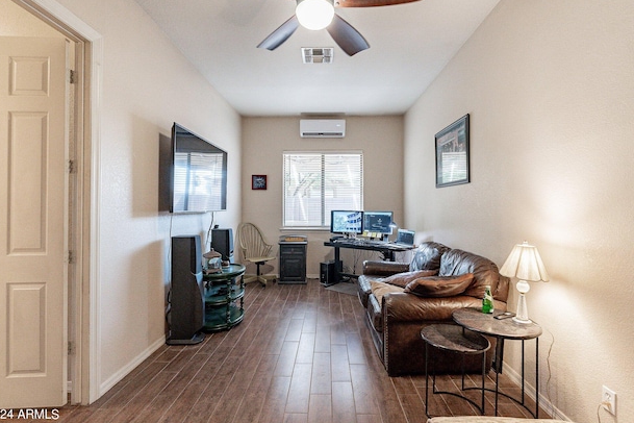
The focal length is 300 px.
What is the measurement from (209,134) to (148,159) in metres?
1.51

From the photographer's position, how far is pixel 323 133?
17.6 feet

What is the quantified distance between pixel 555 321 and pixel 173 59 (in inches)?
152

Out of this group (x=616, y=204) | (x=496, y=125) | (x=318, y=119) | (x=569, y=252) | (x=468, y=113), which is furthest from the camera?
(x=318, y=119)

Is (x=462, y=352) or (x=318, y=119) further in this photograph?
(x=318, y=119)

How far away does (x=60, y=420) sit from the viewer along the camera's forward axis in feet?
5.94

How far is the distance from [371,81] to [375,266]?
7.83 feet

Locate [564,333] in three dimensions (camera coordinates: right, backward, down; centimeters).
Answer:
(145, -175, 72)

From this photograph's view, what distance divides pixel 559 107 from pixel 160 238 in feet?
10.6

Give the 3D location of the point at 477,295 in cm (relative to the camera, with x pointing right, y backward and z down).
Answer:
(122, -227, 64)

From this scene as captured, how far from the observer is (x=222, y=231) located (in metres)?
3.78

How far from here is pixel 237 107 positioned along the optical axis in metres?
5.04

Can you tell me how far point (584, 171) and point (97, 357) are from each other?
3.19m

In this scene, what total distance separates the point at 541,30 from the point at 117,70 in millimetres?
2947

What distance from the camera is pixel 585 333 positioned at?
1603 millimetres

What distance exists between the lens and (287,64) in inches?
135

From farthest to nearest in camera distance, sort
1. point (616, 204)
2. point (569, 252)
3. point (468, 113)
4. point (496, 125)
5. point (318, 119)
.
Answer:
point (318, 119) → point (468, 113) → point (496, 125) → point (569, 252) → point (616, 204)

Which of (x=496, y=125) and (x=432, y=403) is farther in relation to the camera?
(x=496, y=125)

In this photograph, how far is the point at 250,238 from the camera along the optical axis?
5.52 metres

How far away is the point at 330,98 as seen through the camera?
4542 mm

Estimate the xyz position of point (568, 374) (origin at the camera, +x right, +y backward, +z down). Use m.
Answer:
(1.45, -1.71, 0.94)

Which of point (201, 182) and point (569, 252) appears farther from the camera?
point (201, 182)

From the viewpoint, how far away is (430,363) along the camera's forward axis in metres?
2.27
